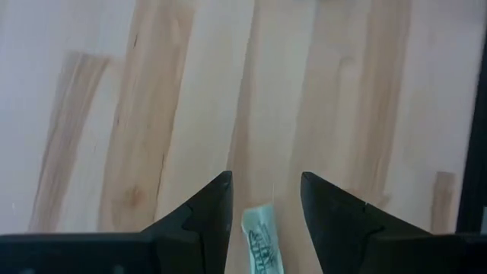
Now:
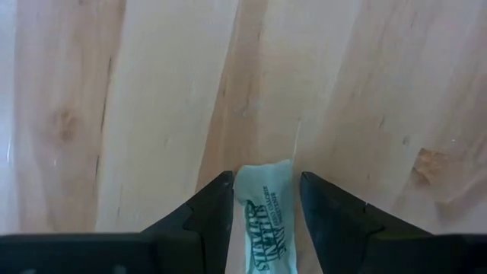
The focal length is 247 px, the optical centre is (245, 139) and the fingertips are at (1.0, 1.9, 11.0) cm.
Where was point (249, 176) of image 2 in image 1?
[248, 216]
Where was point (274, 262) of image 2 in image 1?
[269, 269]
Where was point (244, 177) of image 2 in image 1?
[246, 216]
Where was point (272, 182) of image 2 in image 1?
[263, 217]
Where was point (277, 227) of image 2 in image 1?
[268, 245]
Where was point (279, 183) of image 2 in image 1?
[267, 217]
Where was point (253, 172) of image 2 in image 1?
[250, 212]
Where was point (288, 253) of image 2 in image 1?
[277, 262]
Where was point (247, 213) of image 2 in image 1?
[250, 239]
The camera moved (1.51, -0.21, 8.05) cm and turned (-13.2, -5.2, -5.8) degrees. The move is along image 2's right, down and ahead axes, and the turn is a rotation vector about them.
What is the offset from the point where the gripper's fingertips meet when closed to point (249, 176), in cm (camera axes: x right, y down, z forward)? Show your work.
Match in image 1: (248, 216)
Lens distortion: small
Corrected for the turn = (248, 216) rotated by (13.2, 5.2, 5.8) degrees = (265, 158)
Shift in y = 158 - 176 = -18 px
Pixels from centre = 158 - 139 = 19 px
Depth = (focal length * move down - pixels from centre * move ahead) / shift = (247 * (-0.21) - 19 * 8.05) / (-18) = (-51.87 - 152.95) / (-18) = -204.82 / (-18) = 11.4 cm
Right of the camera = (x - centre x) * depth / focal length = (249 - 245) * 11.4 / 247 = 0.2 cm
Down from the camera = (y - centre y) * depth / focal length = (176 - 139) * 11.4 / 247 = 1.7 cm
From the fingertips = (right, down, depth) - fingertips = (0.2, 1.7, 11.4) - (1.0, 1.9, 11.0) = (-0.8, -0.2, 0.4) cm
Is that point where the fingertips would close? yes
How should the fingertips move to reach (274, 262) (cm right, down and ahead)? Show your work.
Match in image 1: (269, 269)
Lens distortion: small
Corrected for the turn = (269, 269) rotated by (13.2, 5.2, 5.8) degrees = (279, 207)
Shift in y = 207 - 262 = -55 px
Pixels from centre = 207 - 139 = 68 px
Depth = (focal length * move down - pixels from centre * move ahead) / shift = (247 * (-0.21) - 68 * 8.05) / (-55) = (-51.87 - 547.4) / (-55) = -599.27 / (-55) = 10.9 cm
Right of the camera = (x - centre x) * depth / focal length = (274 - 245) * 10.9 / 247 = 1.3 cm
Down from the camera = (y - centre y) * depth / focal length = (262 - 139) * 10.9 / 247 = 5.4 cm
From the fingertips = (right, down, depth) - fingertips = (1.3, 5.4, 10.9) - (1.0, 1.9, 11.0) = (0.3, 3.5, -0.1) cm
Is that point where the fingertips would close? no
